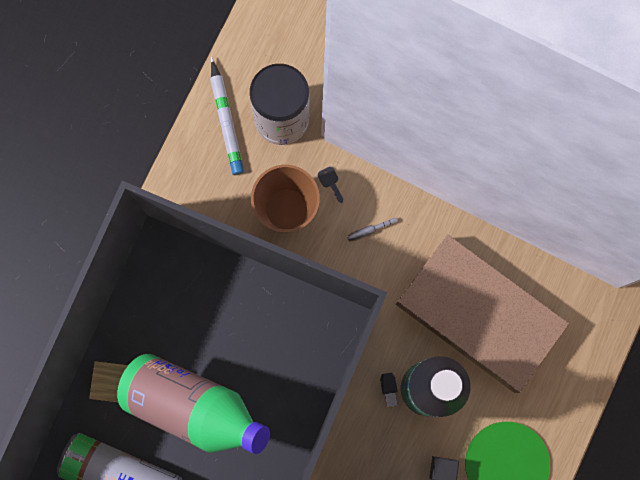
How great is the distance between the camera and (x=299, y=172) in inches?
51.68

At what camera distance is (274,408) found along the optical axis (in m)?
1.339

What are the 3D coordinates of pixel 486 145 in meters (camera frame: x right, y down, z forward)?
(0.156, -0.088, 1.081)

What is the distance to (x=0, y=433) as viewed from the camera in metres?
2.116

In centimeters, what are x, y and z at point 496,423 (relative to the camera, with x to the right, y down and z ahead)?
(20.4, 21.2, 133.7)

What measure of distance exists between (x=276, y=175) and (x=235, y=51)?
7.12 inches

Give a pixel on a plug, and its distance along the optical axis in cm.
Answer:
[369, 230], 136.2 cm

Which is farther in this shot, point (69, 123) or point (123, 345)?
point (69, 123)

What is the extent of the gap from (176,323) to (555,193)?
0.481 m

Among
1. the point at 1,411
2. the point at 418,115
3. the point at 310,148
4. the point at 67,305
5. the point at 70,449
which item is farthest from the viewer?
the point at 1,411

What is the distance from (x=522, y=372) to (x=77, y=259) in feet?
3.600

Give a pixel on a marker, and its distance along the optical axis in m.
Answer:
(226, 120), 1.376 m

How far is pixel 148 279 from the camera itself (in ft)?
4.461

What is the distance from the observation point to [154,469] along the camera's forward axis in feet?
4.232

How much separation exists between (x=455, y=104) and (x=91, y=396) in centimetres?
55.5

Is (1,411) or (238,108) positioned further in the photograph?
(1,411)

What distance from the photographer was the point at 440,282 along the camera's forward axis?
1.328 m

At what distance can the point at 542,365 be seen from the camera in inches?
53.22

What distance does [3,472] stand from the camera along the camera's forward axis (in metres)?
1.196
